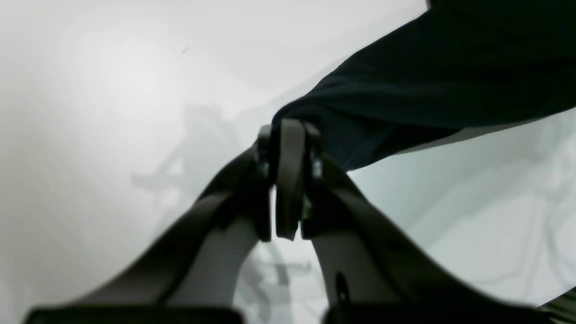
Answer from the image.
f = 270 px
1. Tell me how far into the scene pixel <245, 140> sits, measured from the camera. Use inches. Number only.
13.0
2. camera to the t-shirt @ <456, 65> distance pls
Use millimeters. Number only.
316
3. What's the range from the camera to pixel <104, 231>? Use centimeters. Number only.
32.3
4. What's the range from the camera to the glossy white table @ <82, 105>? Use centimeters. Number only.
34.1
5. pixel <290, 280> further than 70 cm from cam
No.
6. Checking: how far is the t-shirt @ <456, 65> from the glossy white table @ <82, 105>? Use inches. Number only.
18.2
